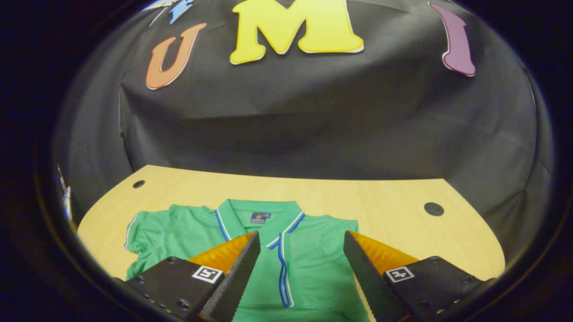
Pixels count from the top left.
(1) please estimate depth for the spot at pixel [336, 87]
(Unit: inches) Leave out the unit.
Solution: 14.0
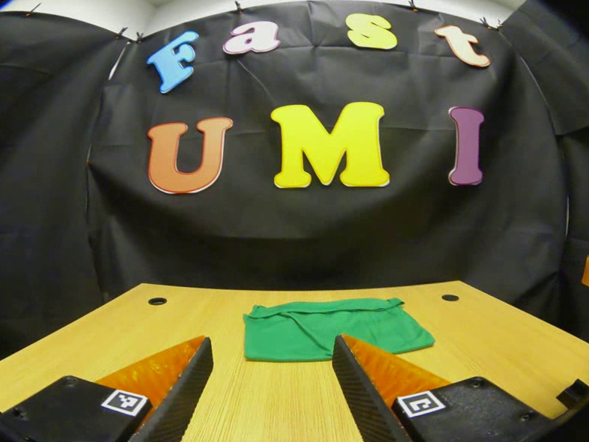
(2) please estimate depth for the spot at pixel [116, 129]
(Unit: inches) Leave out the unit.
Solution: 25.3
